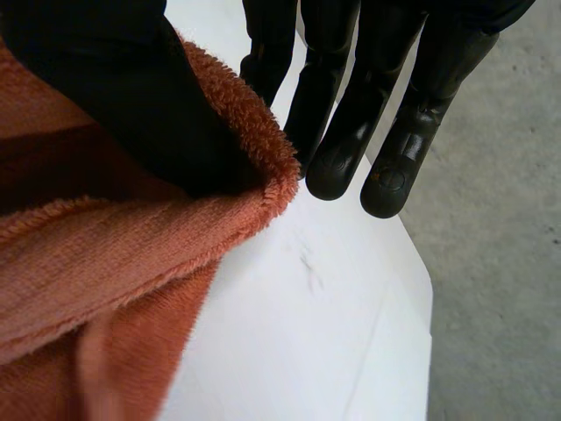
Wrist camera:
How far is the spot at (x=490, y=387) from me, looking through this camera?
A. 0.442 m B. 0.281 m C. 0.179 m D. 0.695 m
D
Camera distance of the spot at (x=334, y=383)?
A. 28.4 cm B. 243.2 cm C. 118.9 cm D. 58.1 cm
A
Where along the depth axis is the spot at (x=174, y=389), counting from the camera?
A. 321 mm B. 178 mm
B
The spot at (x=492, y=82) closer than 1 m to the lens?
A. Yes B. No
A
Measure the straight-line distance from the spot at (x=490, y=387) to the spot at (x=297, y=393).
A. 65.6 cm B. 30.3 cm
A
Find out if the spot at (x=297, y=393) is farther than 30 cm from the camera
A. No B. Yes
A
